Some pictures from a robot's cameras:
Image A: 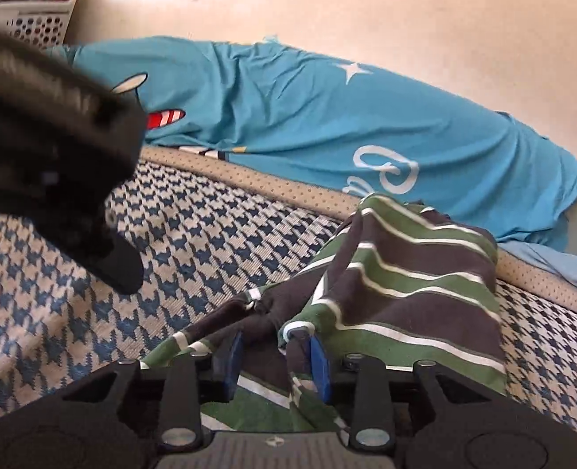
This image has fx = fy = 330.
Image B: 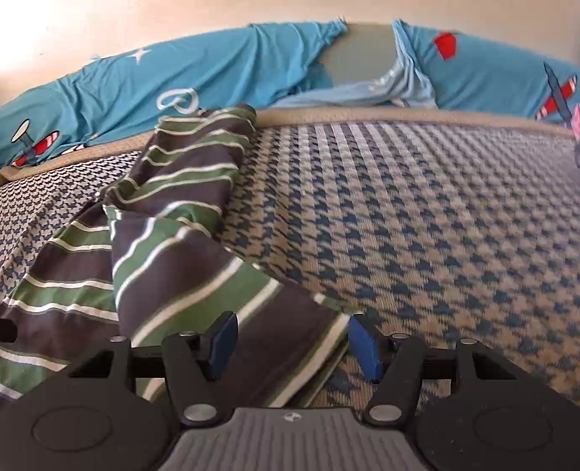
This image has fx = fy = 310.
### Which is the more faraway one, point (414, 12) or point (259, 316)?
Farther: point (414, 12)

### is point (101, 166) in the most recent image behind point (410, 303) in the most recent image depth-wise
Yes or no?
yes

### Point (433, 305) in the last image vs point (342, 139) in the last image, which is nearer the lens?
The nearer one is point (433, 305) in the last image.

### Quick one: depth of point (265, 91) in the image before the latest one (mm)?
387 mm from the camera.

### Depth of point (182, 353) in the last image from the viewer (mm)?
80 mm, roughly.

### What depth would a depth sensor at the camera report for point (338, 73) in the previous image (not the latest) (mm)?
Close to 367 mm.

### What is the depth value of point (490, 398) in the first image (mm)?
The depth is 63 mm.

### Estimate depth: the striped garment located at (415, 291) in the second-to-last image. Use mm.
Approximately 227 mm.

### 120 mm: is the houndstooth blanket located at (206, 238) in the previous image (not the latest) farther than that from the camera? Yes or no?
yes

